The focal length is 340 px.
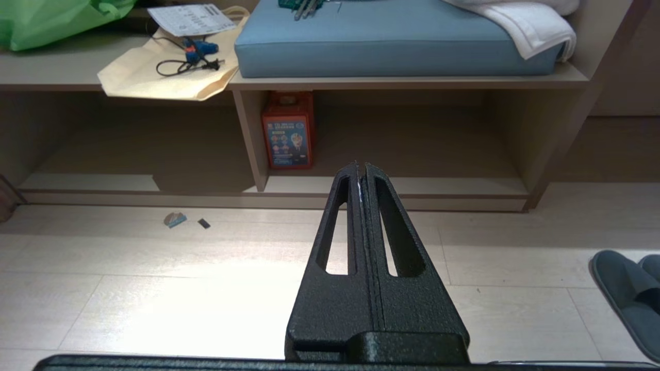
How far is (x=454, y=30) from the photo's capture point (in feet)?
2.368

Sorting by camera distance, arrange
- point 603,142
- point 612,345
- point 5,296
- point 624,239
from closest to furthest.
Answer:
point 612,345 → point 5,296 → point 624,239 → point 603,142

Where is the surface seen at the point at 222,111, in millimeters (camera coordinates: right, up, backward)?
(-434, 306, -1330)

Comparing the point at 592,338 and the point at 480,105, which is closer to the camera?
the point at 592,338

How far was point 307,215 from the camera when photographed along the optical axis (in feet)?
3.396

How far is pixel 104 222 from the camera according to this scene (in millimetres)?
1029

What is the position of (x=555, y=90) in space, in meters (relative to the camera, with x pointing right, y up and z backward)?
(0.569, 0.247, -0.847)

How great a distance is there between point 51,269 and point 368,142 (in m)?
1.008

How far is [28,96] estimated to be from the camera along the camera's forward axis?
107.8 cm

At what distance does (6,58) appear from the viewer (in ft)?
2.939

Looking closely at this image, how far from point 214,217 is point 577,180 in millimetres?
1184

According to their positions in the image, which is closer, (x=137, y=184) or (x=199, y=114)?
(x=137, y=184)

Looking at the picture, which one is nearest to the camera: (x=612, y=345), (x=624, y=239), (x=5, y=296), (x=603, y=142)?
(x=612, y=345)

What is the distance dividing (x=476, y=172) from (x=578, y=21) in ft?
1.474

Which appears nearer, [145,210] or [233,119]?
[145,210]

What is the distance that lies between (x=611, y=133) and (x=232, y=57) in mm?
1404

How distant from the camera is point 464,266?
0.889 metres

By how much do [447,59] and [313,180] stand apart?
506 millimetres

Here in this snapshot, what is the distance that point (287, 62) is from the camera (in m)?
0.756

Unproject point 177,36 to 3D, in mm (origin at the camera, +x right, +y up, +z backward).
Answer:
(-433, 423, -931)

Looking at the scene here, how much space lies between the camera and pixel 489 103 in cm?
123.9

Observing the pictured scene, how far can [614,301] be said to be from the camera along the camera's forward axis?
795 mm

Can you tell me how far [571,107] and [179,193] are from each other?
1082 mm
